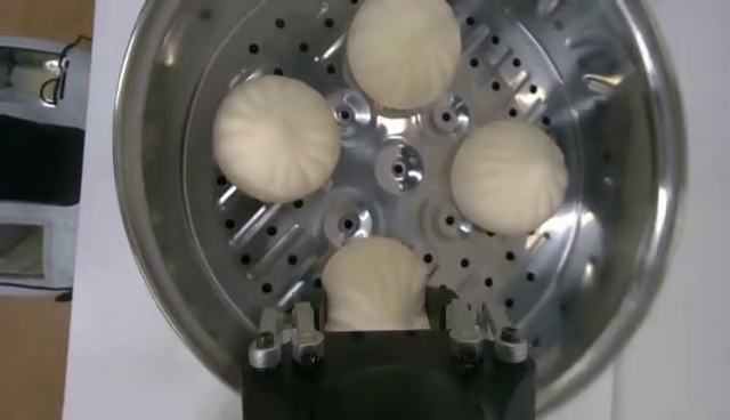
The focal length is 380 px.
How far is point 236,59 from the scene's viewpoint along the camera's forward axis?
24.2 cm

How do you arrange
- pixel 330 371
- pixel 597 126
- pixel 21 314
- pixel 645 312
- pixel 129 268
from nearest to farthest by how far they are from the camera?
pixel 330 371 < pixel 645 312 < pixel 597 126 < pixel 129 268 < pixel 21 314

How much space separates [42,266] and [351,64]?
0.954m

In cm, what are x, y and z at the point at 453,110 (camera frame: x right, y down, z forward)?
(6.0, -7.4, 26.1)

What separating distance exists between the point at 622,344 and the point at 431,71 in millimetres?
181

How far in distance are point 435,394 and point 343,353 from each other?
4.2cm

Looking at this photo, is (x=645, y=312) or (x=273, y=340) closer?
(x=273, y=340)

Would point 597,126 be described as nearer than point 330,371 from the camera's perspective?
No

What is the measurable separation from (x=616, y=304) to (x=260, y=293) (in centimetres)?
21.0

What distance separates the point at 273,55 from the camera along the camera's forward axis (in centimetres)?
25.0

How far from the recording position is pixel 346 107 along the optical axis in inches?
9.97

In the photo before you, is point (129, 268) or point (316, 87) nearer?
point (316, 87)

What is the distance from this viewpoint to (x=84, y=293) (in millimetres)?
367

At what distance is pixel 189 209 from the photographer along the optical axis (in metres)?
0.227

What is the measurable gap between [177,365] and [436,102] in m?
0.352

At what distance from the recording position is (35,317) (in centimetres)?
98.1

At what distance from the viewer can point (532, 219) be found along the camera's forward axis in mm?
228

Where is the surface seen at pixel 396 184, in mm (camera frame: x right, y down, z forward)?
(20, -22, 256)

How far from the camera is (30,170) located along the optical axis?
760 mm

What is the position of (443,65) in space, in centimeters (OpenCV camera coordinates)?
(4.5, -9.0, 22.5)

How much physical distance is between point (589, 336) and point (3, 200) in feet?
3.453

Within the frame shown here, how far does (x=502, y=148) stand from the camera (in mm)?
226

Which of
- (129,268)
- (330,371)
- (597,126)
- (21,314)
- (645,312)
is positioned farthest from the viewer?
(21,314)
